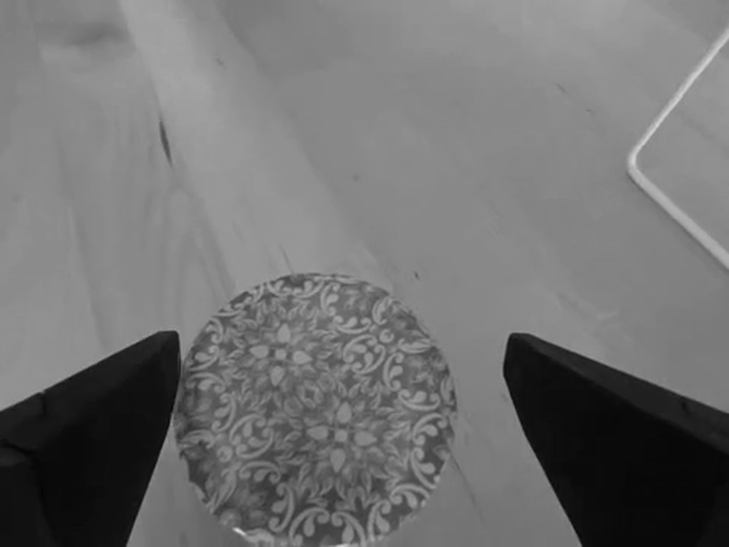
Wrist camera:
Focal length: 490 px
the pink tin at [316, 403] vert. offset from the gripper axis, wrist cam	0.7 centimetres down
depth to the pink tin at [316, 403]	10.5 centimetres
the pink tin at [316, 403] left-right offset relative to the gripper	0.7 centimetres left
